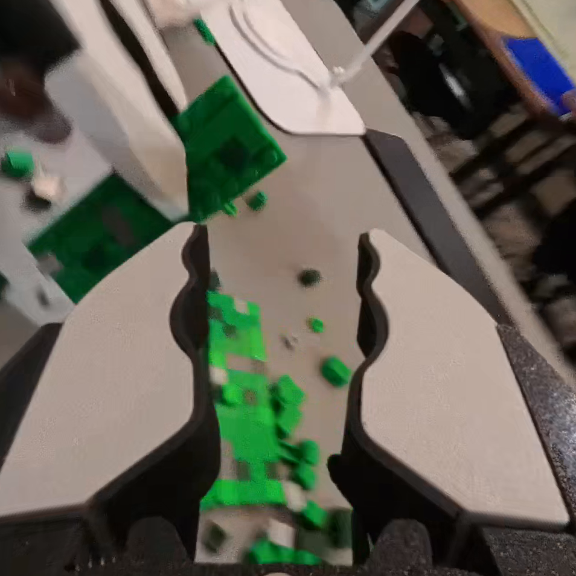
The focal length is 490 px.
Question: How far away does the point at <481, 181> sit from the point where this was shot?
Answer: 356.7 centimetres

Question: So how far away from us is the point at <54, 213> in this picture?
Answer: 21.0 centimetres

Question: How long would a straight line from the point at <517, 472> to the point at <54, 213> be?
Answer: 20.3 centimetres

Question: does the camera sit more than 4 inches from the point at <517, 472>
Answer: no

